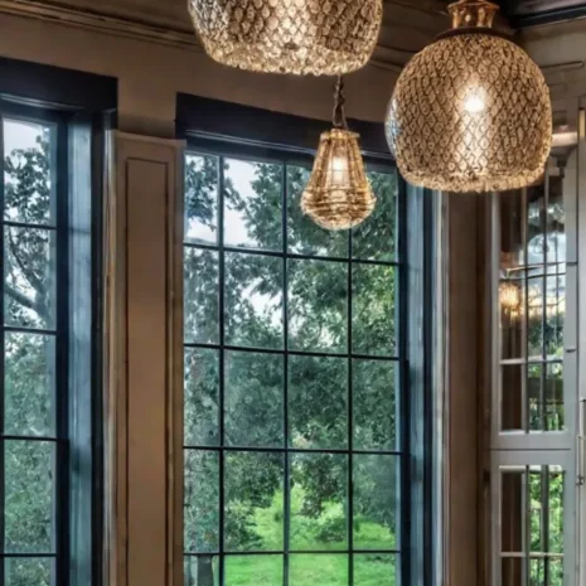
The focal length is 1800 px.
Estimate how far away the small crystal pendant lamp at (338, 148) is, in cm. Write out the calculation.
Endpoints: (342, 81), (303, 212)
Physical size ~ 28.9 cm
Apparent size = sqrt((342 - 303)**2 + (212 - 81)**2) = 137 px
Depth = focal length * physical size / apparent size = 1800 * 28.9 / 137 = 379.7 cm
